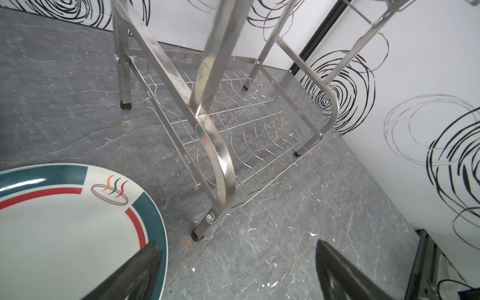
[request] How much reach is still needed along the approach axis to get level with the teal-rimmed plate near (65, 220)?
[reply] roughly 68 mm
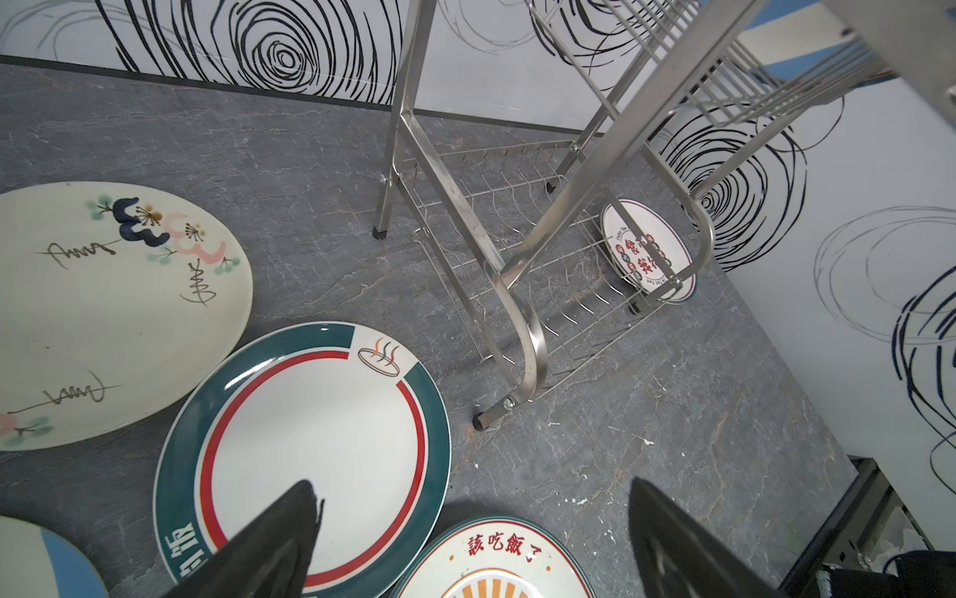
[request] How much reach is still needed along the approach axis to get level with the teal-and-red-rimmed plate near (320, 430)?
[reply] roughly 146 mm
